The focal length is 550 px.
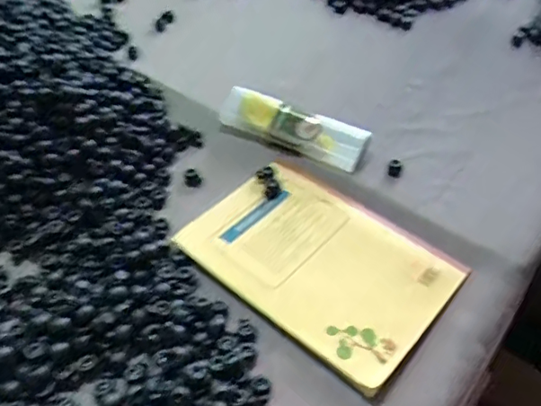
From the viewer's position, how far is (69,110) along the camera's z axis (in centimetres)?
52.3

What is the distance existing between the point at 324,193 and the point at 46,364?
0.891ft

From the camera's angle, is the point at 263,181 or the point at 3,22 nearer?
the point at 263,181

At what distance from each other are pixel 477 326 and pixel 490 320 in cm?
1.2

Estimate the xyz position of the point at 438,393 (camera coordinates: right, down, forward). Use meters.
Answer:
(0.118, 0.135, 0.388)

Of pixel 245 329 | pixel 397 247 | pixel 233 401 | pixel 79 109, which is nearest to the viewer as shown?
pixel 233 401

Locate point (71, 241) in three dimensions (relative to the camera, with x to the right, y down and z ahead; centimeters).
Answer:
(-16.9, 3.2, 46.7)

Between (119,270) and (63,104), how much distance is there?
0.192m

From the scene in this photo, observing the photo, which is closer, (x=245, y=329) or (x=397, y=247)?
(x=245, y=329)

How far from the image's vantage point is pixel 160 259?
1.521 ft

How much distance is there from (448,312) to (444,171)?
0.497 feet

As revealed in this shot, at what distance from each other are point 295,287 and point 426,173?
18.1 cm

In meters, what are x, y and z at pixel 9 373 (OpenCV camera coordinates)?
(-0.182, 0.119, 0.384)

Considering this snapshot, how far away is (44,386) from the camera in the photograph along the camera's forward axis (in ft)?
1.235

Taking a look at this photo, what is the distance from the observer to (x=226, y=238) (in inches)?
18.64

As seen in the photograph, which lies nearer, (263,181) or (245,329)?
(245,329)

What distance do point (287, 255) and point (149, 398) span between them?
163mm

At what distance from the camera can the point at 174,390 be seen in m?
0.359

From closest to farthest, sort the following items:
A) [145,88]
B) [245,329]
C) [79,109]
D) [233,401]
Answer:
[233,401], [245,329], [79,109], [145,88]

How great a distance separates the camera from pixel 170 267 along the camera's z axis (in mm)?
456

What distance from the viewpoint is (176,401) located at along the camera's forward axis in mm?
361

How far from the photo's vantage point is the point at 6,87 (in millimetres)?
512

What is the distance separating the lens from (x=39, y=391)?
375 mm
